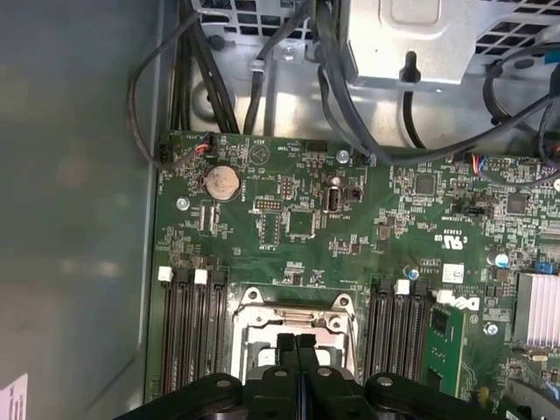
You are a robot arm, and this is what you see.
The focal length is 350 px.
Prompt: distance from camera to the spot at pixel (208, 71)?
Response: ~21.5 cm

Prompt: The spot at pixel (317, 244) is how far from the camera?
Response: ~21.2 cm

Prompt: Is distance camera to the spot at pixel (222, 94) smaller than 30 cm?
Response: yes

Prompt: Distance from camera to the spot at pixel (501, 391) minus distance to the spot at pixel (110, 361): what is it?
Response: ~3.5 cm

Prompt: i need the depth for the spot at pixel (416, 59)
Response: ~12.8 cm

Prompt: depth from camera for the spot at pixel (379, 299)
Response: ~20.8 cm

Prompt: How far off is the spot at pixel (317, 244) from the spot at pixel (208, 71)?
Response: ~12.7 cm

